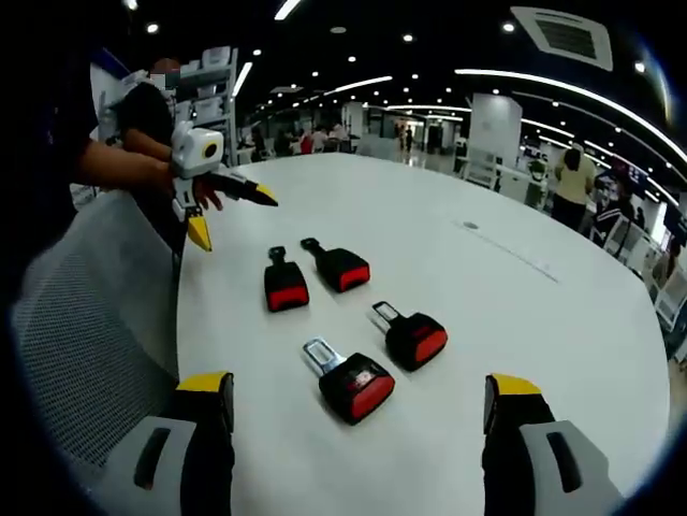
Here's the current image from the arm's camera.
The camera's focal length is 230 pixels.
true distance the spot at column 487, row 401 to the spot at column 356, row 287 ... 238 mm
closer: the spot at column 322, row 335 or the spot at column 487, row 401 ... The spot at column 487, row 401
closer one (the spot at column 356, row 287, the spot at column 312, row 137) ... The spot at column 356, row 287
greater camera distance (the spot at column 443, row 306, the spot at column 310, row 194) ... The spot at column 310, row 194
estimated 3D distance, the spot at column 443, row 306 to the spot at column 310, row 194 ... 552 mm
